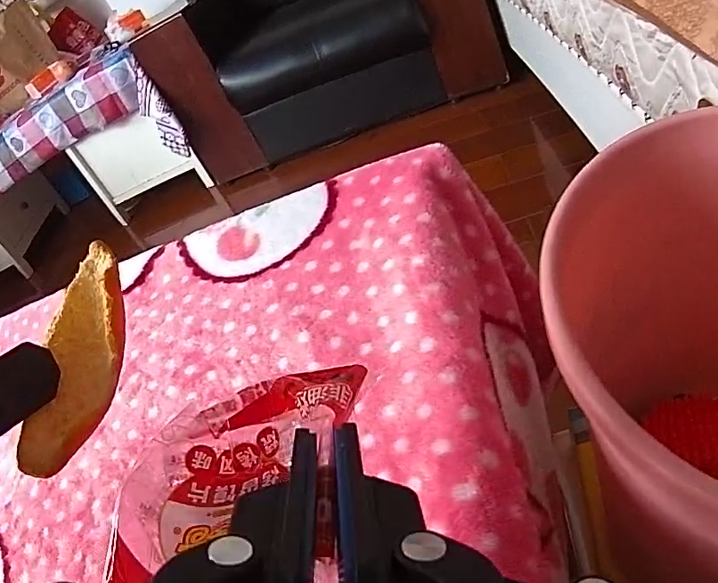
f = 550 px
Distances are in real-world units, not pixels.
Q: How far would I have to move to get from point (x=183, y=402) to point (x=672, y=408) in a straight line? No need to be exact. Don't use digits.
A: Thirty centimetres.
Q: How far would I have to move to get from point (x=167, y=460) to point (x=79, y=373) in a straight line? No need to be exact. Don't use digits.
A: Four centimetres.
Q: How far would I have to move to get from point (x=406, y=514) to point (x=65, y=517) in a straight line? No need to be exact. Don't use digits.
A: Twenty-five centimetres.
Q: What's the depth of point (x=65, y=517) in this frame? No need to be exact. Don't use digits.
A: Twenty-six centimetres.
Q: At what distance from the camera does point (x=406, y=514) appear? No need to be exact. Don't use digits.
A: Nine centimetres.
